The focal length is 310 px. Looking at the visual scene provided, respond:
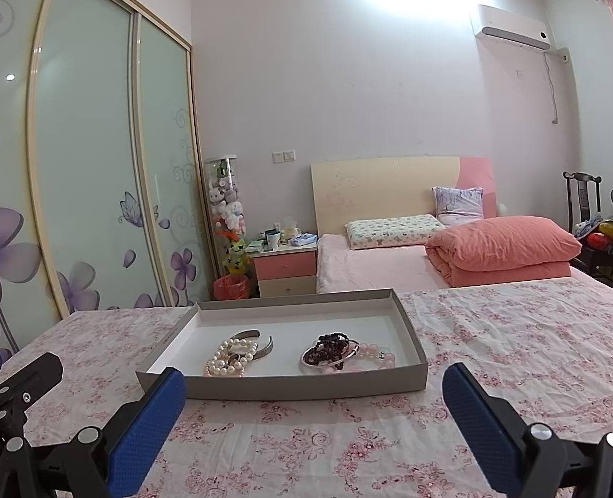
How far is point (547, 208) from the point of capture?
2.27 meters

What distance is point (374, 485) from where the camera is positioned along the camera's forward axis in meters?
0.18

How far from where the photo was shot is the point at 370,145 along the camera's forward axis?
230.2 cm

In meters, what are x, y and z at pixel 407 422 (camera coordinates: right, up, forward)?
(0.092, -0.157, 0.240)

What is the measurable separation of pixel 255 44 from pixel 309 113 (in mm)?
795

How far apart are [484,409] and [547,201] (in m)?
3.17

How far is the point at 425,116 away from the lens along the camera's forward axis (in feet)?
7.26

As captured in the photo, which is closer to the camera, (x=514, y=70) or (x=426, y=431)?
(x=426, y=431)

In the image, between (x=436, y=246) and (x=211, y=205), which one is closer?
(x=436, y=246)

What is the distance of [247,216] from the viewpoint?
2486 millimetres

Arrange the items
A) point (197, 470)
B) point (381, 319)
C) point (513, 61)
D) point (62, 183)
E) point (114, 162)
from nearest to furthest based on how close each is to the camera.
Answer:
1. point (197, 470)
2. point (381, 319)
3. point (62, 183)
4. point (114, 162)
5. point (513, 61)

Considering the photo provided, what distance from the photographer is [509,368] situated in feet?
0.91

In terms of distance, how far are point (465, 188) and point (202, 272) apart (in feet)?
7.16

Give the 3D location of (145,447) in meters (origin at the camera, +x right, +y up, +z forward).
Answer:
(-0.049, -0.057, 0.068)

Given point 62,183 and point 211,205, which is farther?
point 211,205

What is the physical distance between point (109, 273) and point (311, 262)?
132.5cm

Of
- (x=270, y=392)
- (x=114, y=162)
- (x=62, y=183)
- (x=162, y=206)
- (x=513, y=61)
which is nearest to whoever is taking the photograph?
(x=270, y=392)

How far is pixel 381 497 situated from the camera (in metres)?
0.17

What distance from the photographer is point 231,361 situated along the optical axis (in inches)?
14.42

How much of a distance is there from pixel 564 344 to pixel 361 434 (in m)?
0.30

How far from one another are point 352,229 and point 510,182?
1.57 metres

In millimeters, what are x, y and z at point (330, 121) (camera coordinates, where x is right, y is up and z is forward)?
(183, 1001, 2279)

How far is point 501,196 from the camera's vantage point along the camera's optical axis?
2.30 m
